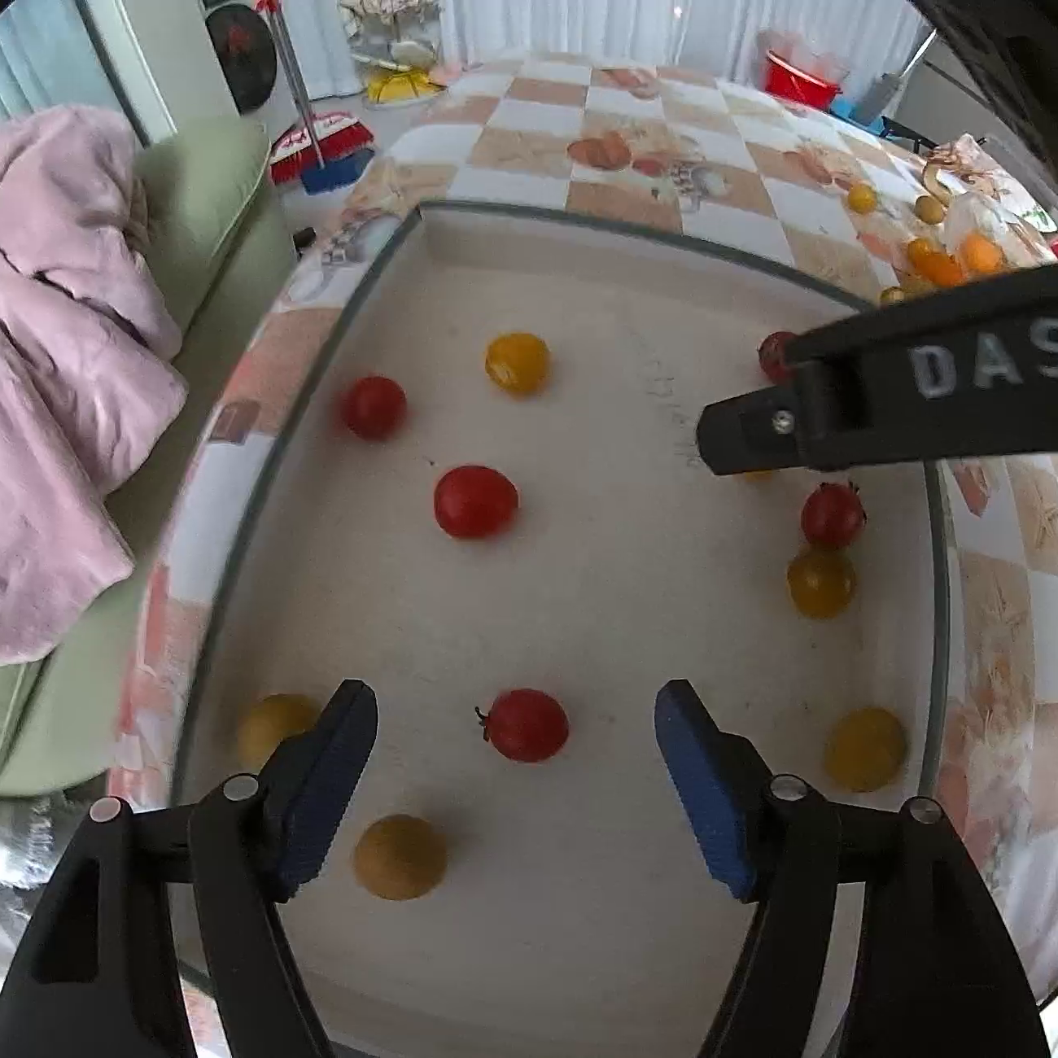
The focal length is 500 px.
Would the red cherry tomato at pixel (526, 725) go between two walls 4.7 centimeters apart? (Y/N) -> Y.
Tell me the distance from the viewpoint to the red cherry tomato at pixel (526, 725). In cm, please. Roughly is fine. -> ~12 centimeters.
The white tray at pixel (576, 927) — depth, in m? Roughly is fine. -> ~0.12 meters.
